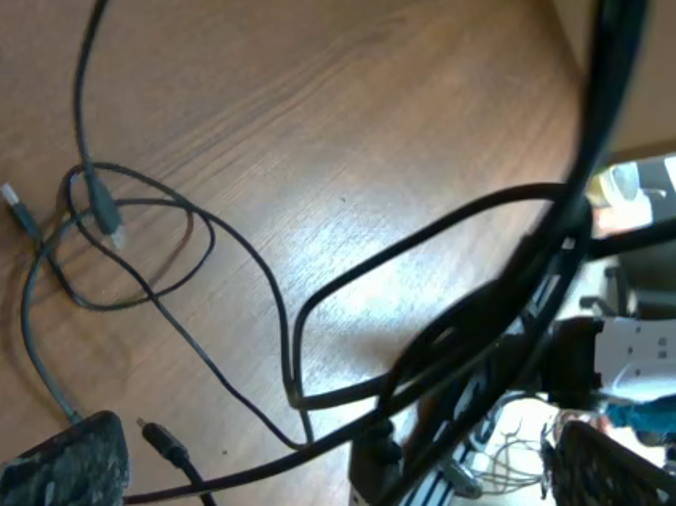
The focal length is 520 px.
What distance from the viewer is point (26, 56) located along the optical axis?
1.076 ft

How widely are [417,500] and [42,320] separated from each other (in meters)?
0.360

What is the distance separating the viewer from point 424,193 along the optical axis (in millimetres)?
560

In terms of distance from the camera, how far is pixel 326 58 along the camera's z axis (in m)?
0.491

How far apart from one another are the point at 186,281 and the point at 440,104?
37.0cm

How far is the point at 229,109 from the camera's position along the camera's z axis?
16.44 inches

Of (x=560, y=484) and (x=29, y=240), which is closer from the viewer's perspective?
(x=560, y=484)

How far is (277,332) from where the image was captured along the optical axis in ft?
1.384

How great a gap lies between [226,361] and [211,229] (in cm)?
10.0

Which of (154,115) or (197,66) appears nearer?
(154,115)

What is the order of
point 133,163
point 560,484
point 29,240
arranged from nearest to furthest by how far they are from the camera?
point 560,484
point 29,240
point 133,163

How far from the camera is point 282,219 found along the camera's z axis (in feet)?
1.434

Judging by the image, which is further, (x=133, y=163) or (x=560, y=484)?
(x=133, y=163)

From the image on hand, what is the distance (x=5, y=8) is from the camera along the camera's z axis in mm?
324

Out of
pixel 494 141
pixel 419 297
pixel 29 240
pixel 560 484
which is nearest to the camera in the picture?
pixel 560 484

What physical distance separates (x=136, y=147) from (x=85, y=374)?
0.156 meters

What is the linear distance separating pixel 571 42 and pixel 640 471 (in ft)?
3.018

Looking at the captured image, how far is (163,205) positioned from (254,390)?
6.13 inches

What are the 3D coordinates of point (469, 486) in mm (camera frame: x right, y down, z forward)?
(132, 236, 515)

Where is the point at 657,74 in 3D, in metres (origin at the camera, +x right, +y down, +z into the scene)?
(0.501, -0.280, 0.798)

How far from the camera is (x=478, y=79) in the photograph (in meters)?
0.655

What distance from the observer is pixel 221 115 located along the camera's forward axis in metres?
0.411

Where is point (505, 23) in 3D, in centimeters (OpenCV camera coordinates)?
(23.3, -31.9, 71.6)
